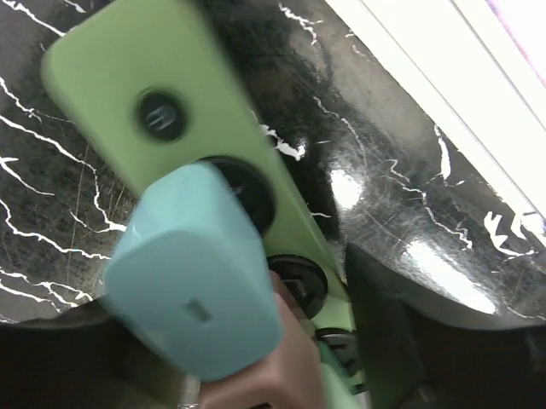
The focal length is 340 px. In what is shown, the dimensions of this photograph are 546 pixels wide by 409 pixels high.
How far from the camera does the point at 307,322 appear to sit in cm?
13.5

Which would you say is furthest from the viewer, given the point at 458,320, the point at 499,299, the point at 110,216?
the point at 499,299

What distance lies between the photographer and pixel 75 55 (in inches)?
3.57

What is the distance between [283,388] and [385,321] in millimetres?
34

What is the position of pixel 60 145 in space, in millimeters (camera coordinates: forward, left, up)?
(131, 85, 25)

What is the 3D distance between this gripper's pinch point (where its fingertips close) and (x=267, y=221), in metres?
0.037

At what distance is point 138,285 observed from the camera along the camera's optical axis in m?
0.067

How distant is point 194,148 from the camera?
0.341ft

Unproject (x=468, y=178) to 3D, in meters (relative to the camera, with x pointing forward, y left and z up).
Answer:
(0.151, -0.088, 0.014)

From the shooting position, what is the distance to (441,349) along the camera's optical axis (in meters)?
0.062

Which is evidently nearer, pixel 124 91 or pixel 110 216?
pixel 124 91

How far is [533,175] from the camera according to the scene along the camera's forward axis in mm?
153

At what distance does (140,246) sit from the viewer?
64 millimetres

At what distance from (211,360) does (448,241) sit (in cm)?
13.5

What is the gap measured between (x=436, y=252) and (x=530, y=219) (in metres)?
0.048

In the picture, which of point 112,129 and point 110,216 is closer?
point 112,129

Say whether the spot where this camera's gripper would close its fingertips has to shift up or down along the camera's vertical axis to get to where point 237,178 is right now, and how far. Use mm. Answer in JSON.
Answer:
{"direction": "up", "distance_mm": 29}

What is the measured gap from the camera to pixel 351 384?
145mm

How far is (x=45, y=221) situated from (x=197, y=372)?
0.109m

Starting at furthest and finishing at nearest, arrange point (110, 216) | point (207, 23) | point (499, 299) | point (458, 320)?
point (499, 299) > point (110, 216) > point (207, 23) > point (458, 320)

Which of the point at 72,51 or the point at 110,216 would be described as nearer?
the point at 72,51

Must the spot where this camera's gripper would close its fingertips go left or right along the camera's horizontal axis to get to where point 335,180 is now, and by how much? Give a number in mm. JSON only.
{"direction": "right", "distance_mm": 28}

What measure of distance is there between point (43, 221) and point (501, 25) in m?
0.201

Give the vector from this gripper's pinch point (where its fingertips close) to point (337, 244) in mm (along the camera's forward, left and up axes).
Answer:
(12, -31, 2)

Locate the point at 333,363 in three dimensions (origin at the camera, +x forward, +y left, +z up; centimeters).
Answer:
(13.3, -2.3, -6.2)

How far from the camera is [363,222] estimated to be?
0.157 m

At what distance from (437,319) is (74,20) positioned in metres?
0.141
